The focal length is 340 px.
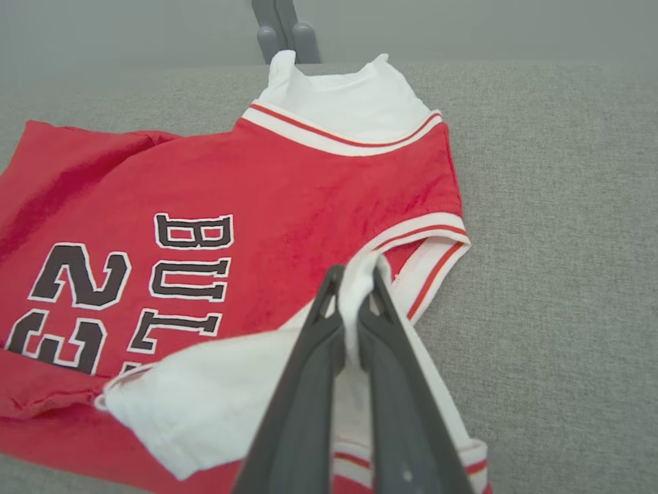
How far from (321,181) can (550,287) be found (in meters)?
0.149

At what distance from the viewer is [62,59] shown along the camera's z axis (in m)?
0.733

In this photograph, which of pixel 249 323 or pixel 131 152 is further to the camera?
pixel 131 152

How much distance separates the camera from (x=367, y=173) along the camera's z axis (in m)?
0.218

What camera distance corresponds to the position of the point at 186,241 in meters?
0.226

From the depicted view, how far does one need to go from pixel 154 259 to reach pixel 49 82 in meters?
0.331

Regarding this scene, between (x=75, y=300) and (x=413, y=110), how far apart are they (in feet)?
0.867

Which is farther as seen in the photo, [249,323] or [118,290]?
[118,290]

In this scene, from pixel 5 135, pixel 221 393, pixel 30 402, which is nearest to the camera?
pixel 221 393

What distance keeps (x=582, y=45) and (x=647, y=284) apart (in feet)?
1.760

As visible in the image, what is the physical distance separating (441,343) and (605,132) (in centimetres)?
19.3

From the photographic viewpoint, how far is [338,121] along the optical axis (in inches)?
9.88

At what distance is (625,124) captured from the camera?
22.7cm

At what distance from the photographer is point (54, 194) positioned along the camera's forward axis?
260 mm

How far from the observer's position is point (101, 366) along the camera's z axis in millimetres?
197

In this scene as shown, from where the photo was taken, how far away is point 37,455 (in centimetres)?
17.8

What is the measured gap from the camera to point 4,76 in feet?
2.587

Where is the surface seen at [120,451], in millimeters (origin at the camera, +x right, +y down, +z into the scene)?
(-108, 106, 173)

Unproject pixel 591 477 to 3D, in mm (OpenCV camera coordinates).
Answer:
(116, 102, 140)

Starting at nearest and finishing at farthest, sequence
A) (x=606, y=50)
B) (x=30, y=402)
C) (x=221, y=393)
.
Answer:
(x=221, y=393) → (x=30, y=402) → (x=606, y=50)

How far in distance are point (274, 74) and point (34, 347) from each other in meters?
0.252

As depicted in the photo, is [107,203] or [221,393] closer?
[221,393]

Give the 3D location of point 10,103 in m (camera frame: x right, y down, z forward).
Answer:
(-0.359, -0.161, 0.371)
